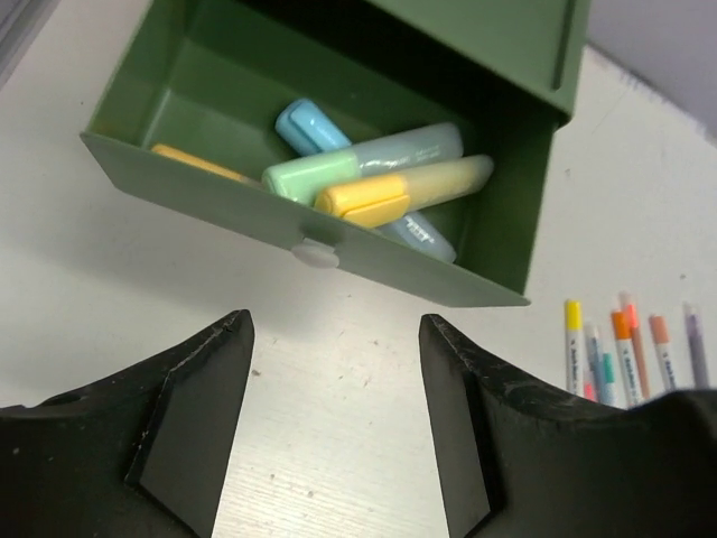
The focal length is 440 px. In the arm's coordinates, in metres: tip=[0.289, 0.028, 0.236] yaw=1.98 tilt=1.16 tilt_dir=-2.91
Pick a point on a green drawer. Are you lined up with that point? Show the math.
Green drawer: at (210, 70)
Where the gripper would land if lowered vertically: (241, 354)
Gap right in the picture ≈ -0.047 m
Gap up in the picture ≈ 0.131 m
Picture right, in the arm's axes = (cos(yaw), sin(yaw)) = (cos(1.98), sin(1.98)) = (-0.398, 0.917)
Picture up, in the arm's axes = (-sin(yaw), cos(yaw)) = (-0.917, -0.398)
Move = gap right × picture right + gap up × picture up = -0.047 × (-0.398, 0.917) + 0.131 × (-0.917, -0.398) = (-0.101, -0.095) m
Target = tip + move = (0.289, 0.028) + (-0.101, -0.095) = (0.188, -0.067) m
Length of the move = √((-0.101)² + (-0.095)²) = 0.139 m
Lined up (within 0.02 m)? 0.139 ≥ 0.02, so no
